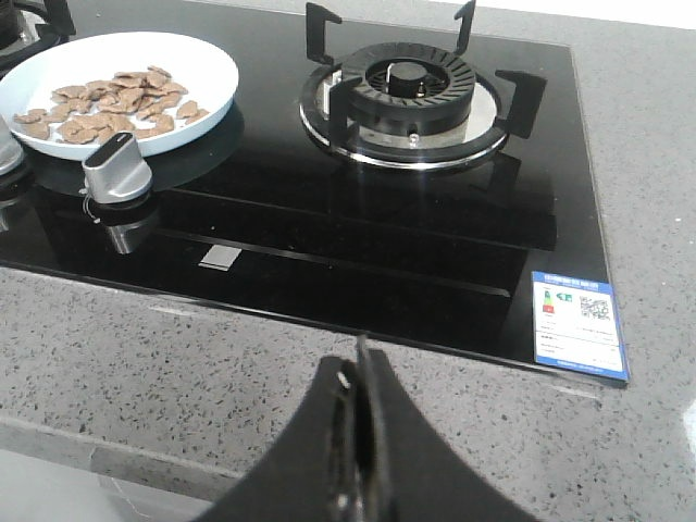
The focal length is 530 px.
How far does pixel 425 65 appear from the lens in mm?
457

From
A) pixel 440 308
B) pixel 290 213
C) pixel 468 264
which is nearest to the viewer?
pixel 440 308

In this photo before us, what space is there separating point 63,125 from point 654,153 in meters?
0.461

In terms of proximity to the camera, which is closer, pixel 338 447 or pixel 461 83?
pixel 338 447

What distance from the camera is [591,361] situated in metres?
0.279

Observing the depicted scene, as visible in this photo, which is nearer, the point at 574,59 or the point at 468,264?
the point at 468,264

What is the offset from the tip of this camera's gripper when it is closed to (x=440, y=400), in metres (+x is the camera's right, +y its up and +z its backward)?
(0.045, -0.044, -0.151)

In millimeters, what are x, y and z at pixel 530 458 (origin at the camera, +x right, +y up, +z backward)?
(86, -97, -249)

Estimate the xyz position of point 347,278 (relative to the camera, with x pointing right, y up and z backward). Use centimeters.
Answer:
(0.2, -1.8, -31.6)

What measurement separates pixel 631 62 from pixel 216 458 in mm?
550

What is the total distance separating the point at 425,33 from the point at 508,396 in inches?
17.53

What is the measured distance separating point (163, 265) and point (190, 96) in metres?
0.195

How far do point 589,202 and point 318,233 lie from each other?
0.191 m

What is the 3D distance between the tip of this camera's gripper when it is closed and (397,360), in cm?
17.1

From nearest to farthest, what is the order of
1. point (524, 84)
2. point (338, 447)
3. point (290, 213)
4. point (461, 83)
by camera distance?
point (338, 447)
point (290, 213)
point (524, 84)
point (461, 83)

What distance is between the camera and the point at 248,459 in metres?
0.244

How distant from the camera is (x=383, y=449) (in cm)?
7.6

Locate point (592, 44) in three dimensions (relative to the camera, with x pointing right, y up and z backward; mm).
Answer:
(267, 220, -583)

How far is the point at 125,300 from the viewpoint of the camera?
30.6cm

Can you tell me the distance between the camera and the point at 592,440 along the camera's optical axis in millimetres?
256

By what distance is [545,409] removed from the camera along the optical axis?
267 mm

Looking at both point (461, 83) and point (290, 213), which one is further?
point (461, 83)

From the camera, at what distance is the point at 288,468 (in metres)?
0.073

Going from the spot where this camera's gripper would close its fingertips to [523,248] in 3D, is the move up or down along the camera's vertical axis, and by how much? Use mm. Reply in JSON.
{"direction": "up", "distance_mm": 32}

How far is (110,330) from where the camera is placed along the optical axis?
0.292 m

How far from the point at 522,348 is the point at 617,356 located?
0.048 meters

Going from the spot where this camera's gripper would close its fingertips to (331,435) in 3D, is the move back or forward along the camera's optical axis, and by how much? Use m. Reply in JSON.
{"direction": "back", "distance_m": 0.036}
